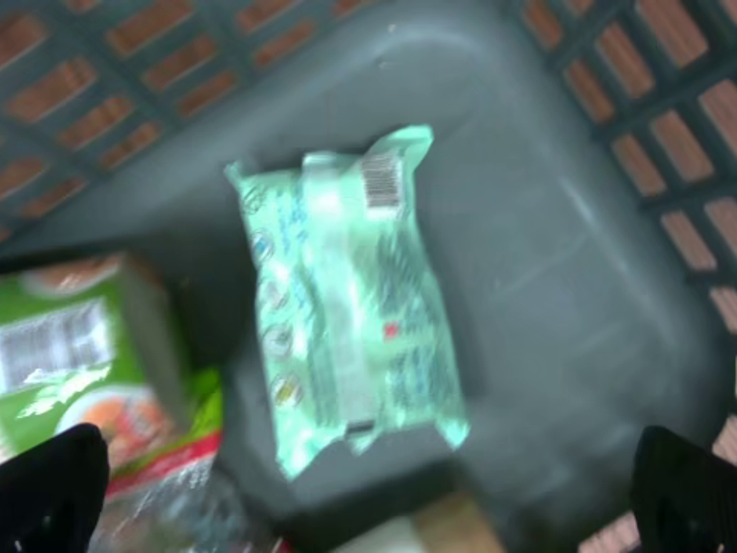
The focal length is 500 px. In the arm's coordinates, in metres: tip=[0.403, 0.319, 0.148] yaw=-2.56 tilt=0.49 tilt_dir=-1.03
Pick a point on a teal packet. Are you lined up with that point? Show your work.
Teal packet: pixel (363, 378)
Spot straight below the gripper: (355, 377)
Gap right in the image ≈ 0.002 m
Gap up in the image ≈ 0.000 m
Image right, in the arm's axes = (cos(yaw), sin(yaw)) = (cos(-2.56), sin(-2.56)) = (-0.836, -0.549)
Image up, in the arm's axes = (-sin(yaw), cos(yaw)) = (0.549, -0.836)
Move = gap right · image right + gap up · image up = 0.002 · (-0.836, -0.549) + 0.000 · (0.549, -0.836) = (-0.002, -0.001) m
Target = tip + move = (0.403, 0.319) + (-0.002, -0.001) = (0.401, 0.318) m
Length of the move = √((-0.002)² + (-0.001)²) = 0.002 m
Lined up (within 0.02 m)? 0.002 < 0.02, so yes
